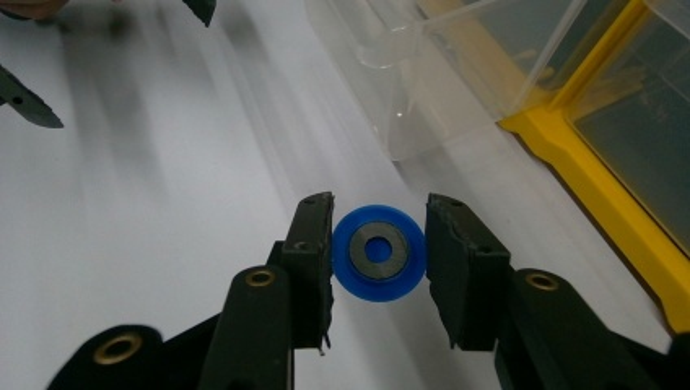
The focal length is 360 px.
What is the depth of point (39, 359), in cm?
16.0
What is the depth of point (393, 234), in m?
0.087
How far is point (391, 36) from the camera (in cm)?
9.8
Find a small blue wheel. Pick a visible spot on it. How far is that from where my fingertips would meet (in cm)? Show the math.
Where the fingertips would meet: pixel (372, 215), depth ≈ 11.2 cm
Small blue wheel: pixel (379, 247), depth ≈ 8.7 cm
Forward = object depth - fingertip depth = 8.7 - 11.2 = -2.5 cm
Right of the fingertips ≈ 0.0 cm
Down from the fingertips ≈ 0.6 cm
Distance = √(forward² + right² + down²) = √((-2.5)² + 0.0² + 0.6²) = 2.6 cm
